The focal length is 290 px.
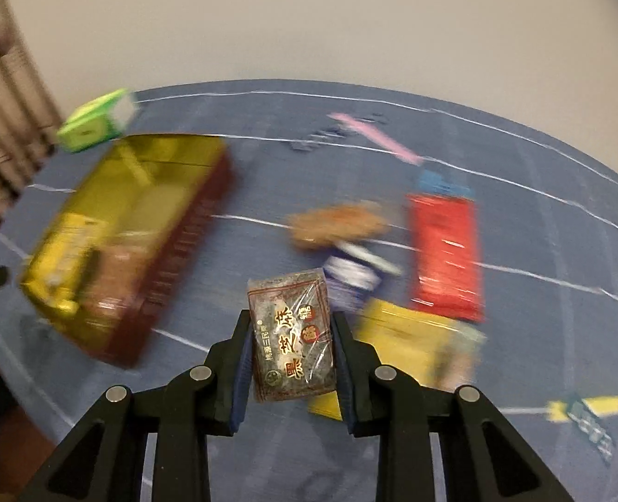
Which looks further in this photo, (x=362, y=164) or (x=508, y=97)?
(x=508, y=97)

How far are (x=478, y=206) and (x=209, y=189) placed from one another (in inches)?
10.55

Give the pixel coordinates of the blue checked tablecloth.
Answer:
(547,210)

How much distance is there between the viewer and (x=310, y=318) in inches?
4.19

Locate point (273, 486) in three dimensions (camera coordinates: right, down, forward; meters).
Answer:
(-0.020, 0.157, 0.142)

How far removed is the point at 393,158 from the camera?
0.297 meters

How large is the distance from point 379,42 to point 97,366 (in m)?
0.526

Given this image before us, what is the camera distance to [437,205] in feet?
0.755

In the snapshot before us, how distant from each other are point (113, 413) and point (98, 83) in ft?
2.619

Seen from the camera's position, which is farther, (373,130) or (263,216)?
(373,130)

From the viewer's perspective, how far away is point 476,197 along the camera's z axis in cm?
26.4

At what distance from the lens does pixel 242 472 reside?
0.147 m

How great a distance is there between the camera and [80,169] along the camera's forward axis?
0.346m

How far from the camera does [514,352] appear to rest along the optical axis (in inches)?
7.00

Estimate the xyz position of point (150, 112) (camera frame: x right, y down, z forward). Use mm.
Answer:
(-281, -248, 410)

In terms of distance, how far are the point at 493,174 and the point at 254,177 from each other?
0.280 metres

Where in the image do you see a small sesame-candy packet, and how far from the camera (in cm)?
(290, 338), 10.3 cm

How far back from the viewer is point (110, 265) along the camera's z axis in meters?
0.219

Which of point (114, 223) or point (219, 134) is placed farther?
point (219, 134)
